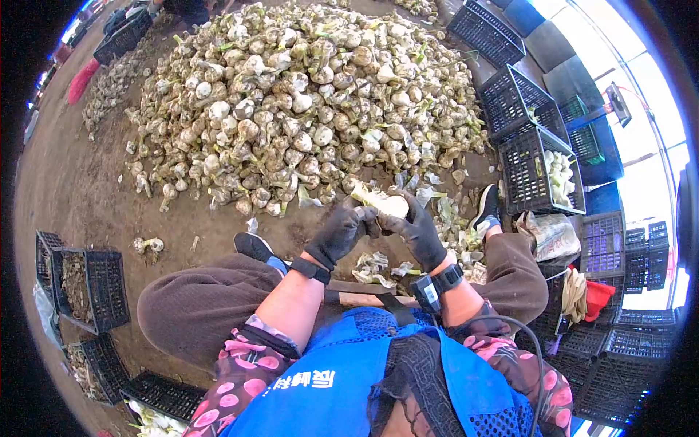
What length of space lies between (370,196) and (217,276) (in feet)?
0.992

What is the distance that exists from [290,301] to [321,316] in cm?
8.5

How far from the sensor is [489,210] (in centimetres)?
75.2

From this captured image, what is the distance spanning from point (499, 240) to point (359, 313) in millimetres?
521

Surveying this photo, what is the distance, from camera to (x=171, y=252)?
0.546 m

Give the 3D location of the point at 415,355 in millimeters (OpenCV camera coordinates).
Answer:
(54, 120, 165)

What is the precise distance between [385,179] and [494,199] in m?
0.467

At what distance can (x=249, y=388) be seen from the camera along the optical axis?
6.67 inches

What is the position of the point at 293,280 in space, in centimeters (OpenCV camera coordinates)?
(-9.1, 9.4, 32.2)

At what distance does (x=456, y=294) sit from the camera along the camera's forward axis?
0.337m

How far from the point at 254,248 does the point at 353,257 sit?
0.965ft

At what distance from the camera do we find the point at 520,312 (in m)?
0.369

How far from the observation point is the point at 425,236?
355 millimetres

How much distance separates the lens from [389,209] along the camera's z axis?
0.375 metres

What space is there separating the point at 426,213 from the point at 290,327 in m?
0.288

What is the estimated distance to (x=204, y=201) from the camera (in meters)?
0.604

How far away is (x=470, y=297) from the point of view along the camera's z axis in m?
0.334

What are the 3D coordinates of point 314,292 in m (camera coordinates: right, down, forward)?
(-0.061, 0.115, 0.331)
